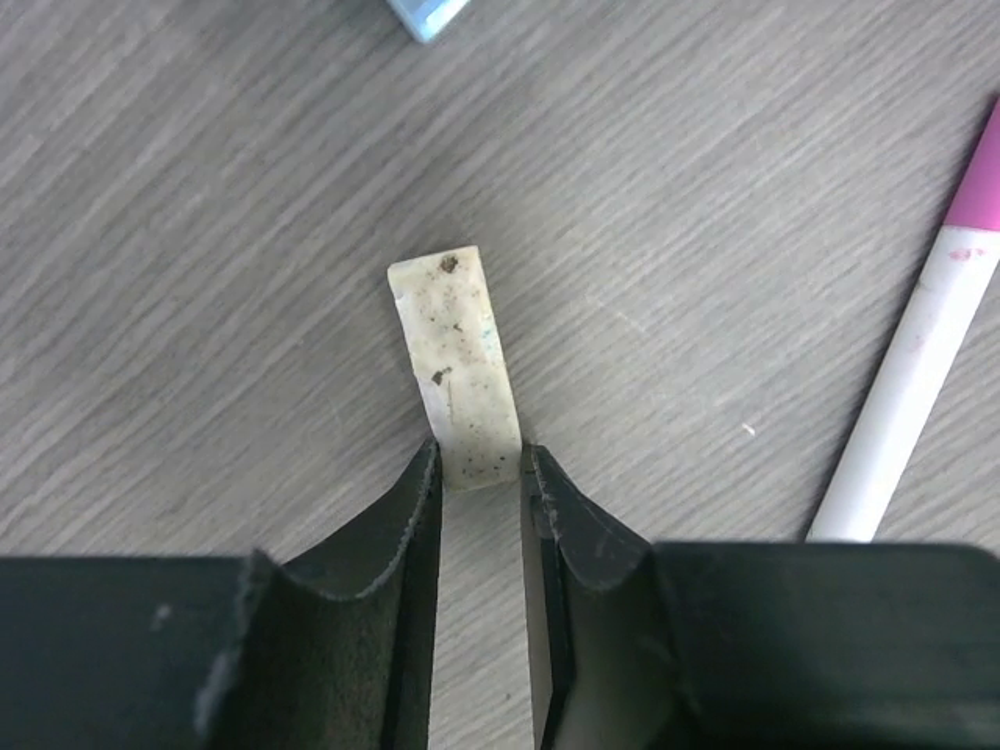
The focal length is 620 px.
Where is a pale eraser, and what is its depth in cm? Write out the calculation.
Position in the image: (453, 352)
Opposite edges: (430, 255), (488, 486)
Apparent size = sqrt((488 - 430)**2 + (486 - 255)**2) = 238 px
True size ~ 5.5 cm
Distance = focal length * true size / apparent size = 620 * 5.5 / 238 = 14.3 cm
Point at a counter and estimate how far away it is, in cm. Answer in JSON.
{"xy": [188, 235], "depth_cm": 14.0}
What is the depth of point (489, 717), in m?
0.174
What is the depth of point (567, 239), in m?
0.140
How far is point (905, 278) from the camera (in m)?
0.143
